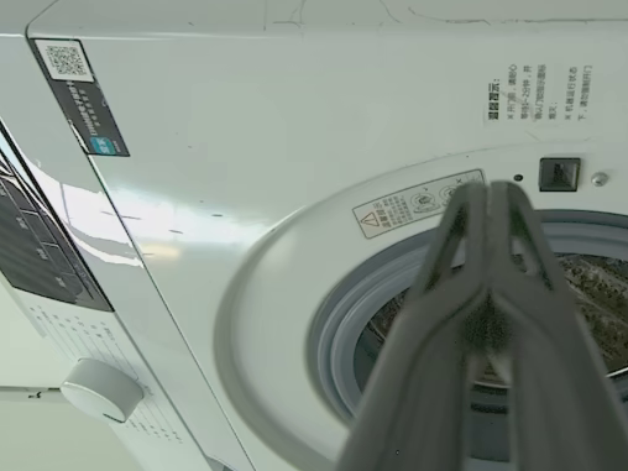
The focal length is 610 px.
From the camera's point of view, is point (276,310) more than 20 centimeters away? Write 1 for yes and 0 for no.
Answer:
1
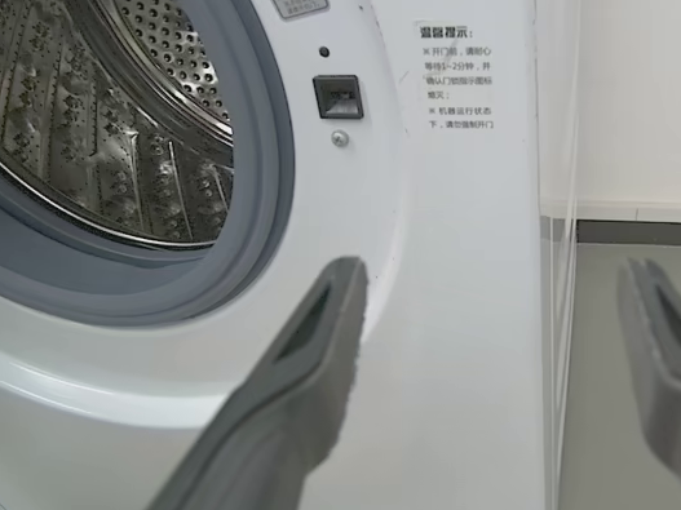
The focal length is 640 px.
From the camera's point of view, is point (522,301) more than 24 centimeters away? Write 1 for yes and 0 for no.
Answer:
1
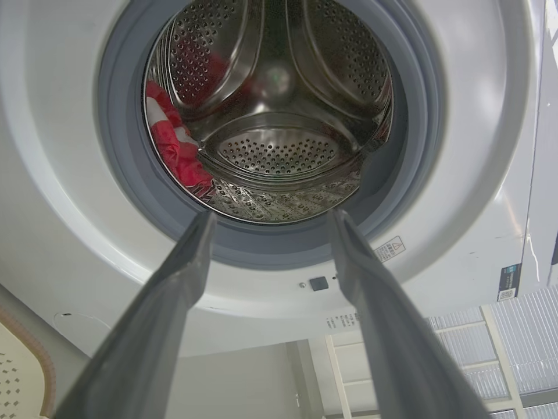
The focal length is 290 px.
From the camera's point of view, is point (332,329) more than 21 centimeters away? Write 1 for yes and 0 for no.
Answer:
1
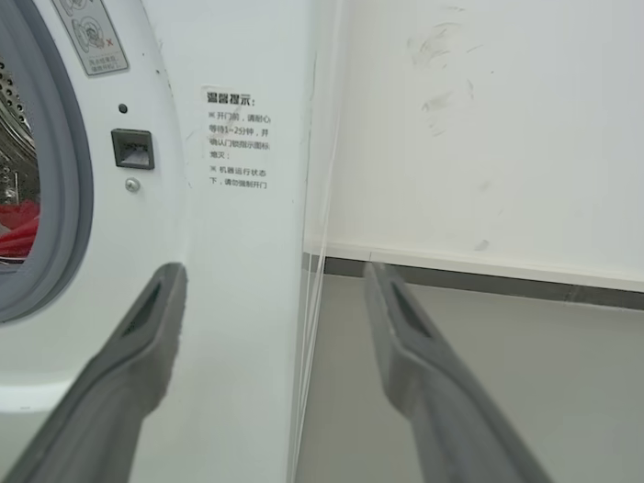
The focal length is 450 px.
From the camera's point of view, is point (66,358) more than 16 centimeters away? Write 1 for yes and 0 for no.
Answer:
1
